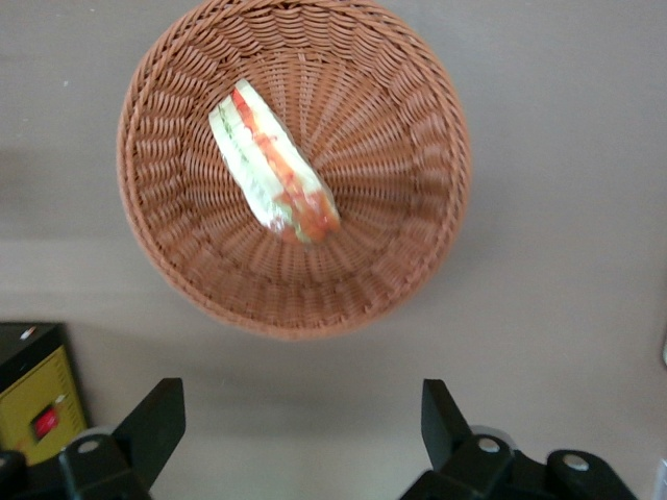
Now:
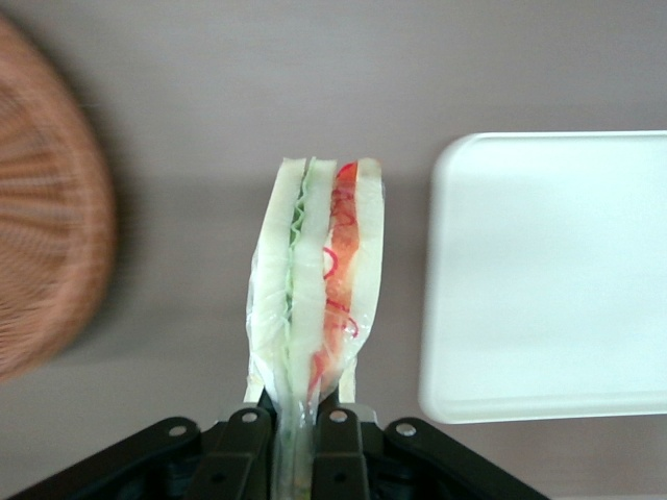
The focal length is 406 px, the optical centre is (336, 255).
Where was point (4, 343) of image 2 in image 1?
[351, 298]
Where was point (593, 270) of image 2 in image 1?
out of view
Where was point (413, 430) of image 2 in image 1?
on the gripper
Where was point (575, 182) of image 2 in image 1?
out of view
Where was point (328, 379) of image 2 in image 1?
moved
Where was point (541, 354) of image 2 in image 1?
out of view
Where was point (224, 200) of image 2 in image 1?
[528, 183]
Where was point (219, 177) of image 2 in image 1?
[528, 164]
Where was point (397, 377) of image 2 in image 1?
[645, 339]
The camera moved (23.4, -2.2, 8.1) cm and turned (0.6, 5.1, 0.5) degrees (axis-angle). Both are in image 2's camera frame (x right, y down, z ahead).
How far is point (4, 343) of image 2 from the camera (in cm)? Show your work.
Match in image 1: (351, 298)
Lens distortion: small
Without the rotation = (351, 298) rotated by (-0.6, -5.1, -0.5) degrees = (315, 302)
Shift in x = 315 - 4 = 311 px
Pixels from centre = 315 - 336 = -21 px
Depth = (focal length × move right - pixels from centre × move ahead) / shift = (406 × 23.4 - (-21) × 8.1) / 311 = (9500.4 - (-170.1)) / 311 = 9670.5 / 311 = 31.1 cm
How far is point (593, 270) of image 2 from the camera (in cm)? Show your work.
Match in image 1: out of view, so can't triangulate
Estimated depth ≈ 34.7 cm
